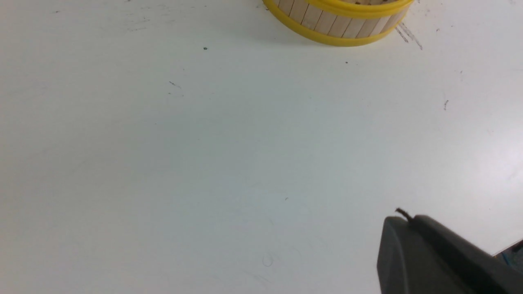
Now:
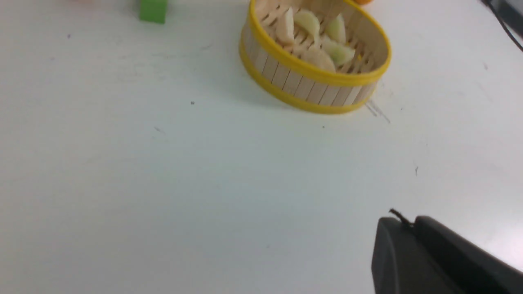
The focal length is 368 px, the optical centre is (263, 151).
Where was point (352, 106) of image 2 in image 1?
[380, 35]
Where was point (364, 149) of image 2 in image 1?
[389, 86]
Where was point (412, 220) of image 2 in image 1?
[433, 164]
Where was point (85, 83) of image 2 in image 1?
[95, 38]
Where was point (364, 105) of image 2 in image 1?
[395, 29]
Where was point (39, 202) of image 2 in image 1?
[73, 174]
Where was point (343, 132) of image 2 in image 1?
[367, 67]
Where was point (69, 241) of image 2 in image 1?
[105, 210]
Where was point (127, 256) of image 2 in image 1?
[158, 220]
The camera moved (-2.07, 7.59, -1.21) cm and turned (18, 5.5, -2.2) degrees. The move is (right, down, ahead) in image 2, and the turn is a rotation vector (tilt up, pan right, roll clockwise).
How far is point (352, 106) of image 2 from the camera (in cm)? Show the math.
In image 1: (380, 35)
Lens distortion: small
Corrected for the turn = (380, 35) rotated by (-18, -5.5, 2.2) degrees = (340, 159)
Disparity in y = 159 - 106 = 53 px
Pixels from centre = 159 - 151 = 8 px
Depth = (focal length * move down - pixels from centre * move ahead) / disparity = (368 * 7.59 - 8 * (-1.21)) / 53 = (2793.12 - (-9.68)) / 53 = 2802.8 / 53 = 52.9 cm
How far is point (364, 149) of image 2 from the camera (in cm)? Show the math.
In image 1: (389, 86)
Lens distortion: small
Corrected for the turn = (389, 86) rotated by (-18, -5.5, 2.2) degrees = (350, 207)
Disparity in y = 207 - 149 = 58 px
Pixels from centre = 207 - 151 = 56 px
Depth = (focal length * move down - pixels from centre * move ahead) / disparity = (368 * 7.59 - 56 * (-1.21)) / 58 = (2793.12 - (-67.76)) / 58 = 2860.88 / 58 = 49.3 cm
